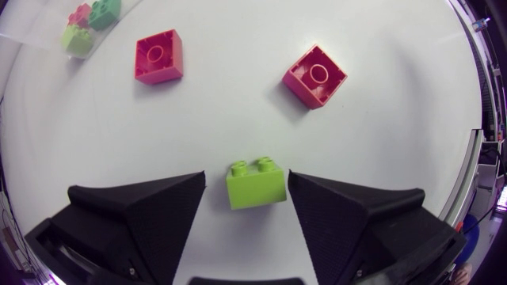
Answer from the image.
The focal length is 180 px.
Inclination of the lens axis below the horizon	86 degrees
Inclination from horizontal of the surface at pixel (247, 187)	2 degrees
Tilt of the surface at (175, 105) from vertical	90 degrees
